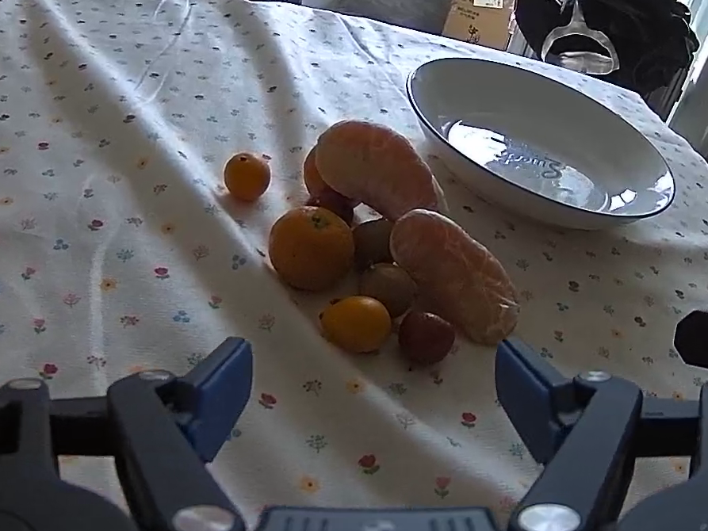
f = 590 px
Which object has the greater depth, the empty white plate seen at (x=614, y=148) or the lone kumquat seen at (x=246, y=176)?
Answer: the empty white plate
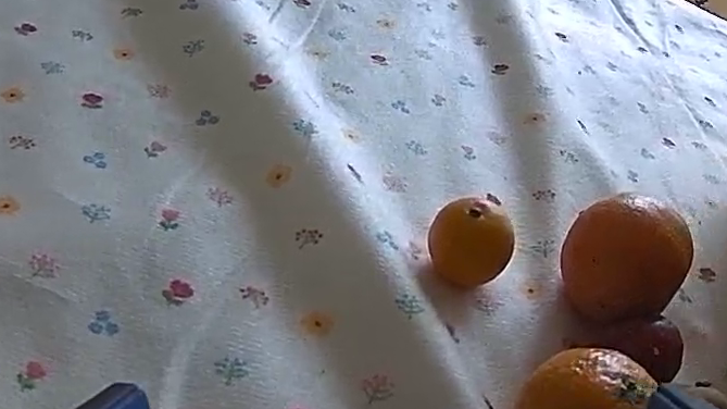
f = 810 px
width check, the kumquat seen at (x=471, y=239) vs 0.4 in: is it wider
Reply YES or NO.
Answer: YES
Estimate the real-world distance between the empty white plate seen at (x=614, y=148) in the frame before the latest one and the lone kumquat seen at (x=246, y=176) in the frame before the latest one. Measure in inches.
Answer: 11.4 in
